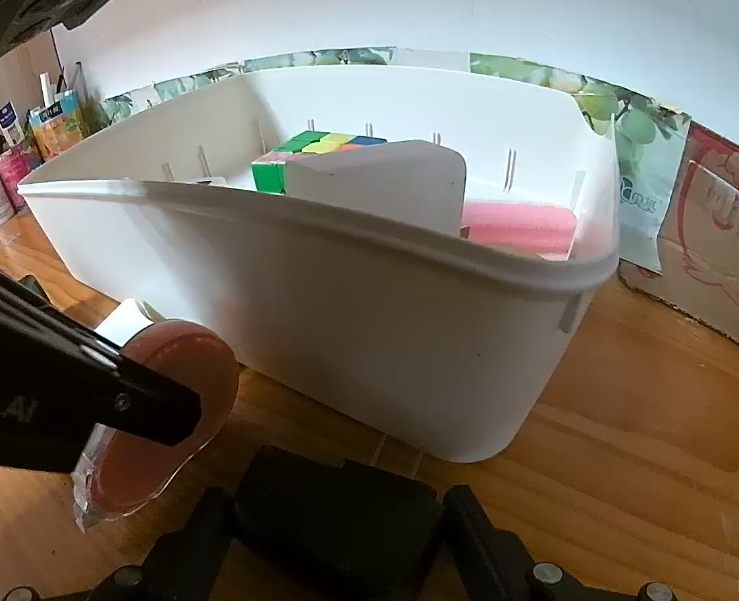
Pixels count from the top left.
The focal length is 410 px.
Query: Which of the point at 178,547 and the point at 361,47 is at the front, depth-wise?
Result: the point at 178,547
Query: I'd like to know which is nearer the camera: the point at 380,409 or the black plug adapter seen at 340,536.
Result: the black plug adapter seen at 340,536
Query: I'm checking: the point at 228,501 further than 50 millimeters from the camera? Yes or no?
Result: yes
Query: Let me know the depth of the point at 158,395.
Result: around 96 millimeters
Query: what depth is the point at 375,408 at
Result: around 126 millimeters
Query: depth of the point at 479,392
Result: around 95 millimeters
